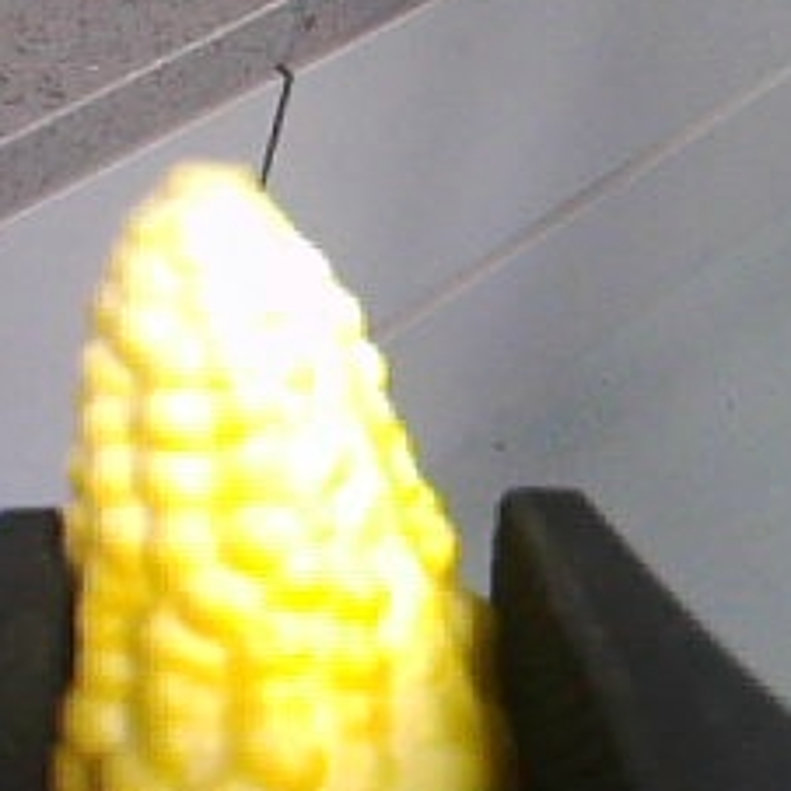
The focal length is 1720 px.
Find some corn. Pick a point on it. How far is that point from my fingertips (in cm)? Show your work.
Where the fingertips would meet: at (289, 608), depth ≈ 12.0 cm
Corn: at (278, 778), depth ≈ 8.6 cm
Ahead = object depth - fingertip depth = 8.6 - 12.0 = -3.4 cm
Right of the fingertips ≈ -0.1 cm
Down from the fingertips ≈ 0.0 cm
Total distance = sqrt(ahead^2 + right^2 + down^2) = sqrt((-3.4)^2 + (-0.1)^2 + 0.0^2) = 3.4 cm
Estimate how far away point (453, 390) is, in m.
1.26
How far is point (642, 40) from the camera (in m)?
1.00
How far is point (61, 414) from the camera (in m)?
0.78
